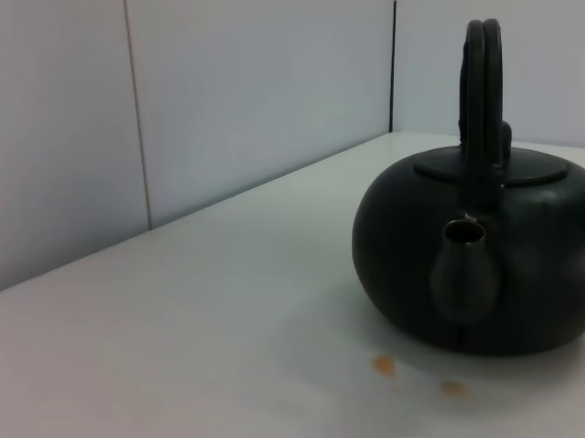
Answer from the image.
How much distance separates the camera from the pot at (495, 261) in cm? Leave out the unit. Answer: 27.1
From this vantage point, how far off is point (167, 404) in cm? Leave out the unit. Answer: 28.4
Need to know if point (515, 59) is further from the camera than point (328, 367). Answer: Yes
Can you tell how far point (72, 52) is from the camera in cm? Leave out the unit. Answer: 41.9
